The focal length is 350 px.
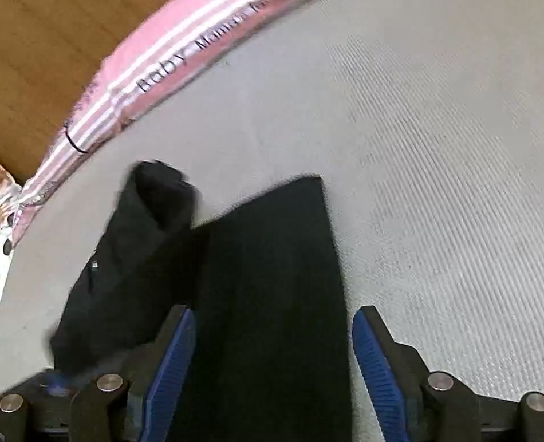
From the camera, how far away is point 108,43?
59.8 cm

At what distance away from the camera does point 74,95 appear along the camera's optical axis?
68.5 cm

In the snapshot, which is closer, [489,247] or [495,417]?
[495,417]

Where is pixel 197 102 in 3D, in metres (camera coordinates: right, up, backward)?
(-0.099, 0.157, -0.444)

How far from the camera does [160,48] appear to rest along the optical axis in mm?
452

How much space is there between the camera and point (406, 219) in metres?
0.212

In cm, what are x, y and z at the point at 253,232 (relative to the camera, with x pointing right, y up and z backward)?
(-1.4, -0.9, -27.0)

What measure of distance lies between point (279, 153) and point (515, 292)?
0.219 metres

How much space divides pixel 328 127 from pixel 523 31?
7.93 inches

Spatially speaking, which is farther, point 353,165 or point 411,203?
point 353,165

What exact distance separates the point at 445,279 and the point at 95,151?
0.617 m

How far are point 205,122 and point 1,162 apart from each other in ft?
2.636

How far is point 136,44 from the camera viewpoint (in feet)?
1.538

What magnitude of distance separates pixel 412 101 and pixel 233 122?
19.5 cm

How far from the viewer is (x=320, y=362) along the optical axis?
0.640 feet

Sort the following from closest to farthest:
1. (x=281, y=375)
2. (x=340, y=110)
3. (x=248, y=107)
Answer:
(x=281, y=375), (x=340, y=110), (x=248, y=107)

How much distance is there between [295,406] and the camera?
0.189 meters

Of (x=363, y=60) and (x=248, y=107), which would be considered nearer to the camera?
(x=363, y=60)

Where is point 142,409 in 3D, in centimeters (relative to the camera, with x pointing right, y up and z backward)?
(-2.9, -4.2, -6.7)

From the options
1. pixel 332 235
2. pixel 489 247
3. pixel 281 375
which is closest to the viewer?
pixel 489 247

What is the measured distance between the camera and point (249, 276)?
252 mm

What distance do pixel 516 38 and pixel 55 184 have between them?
789 millimetres

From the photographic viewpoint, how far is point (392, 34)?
0.979 feet
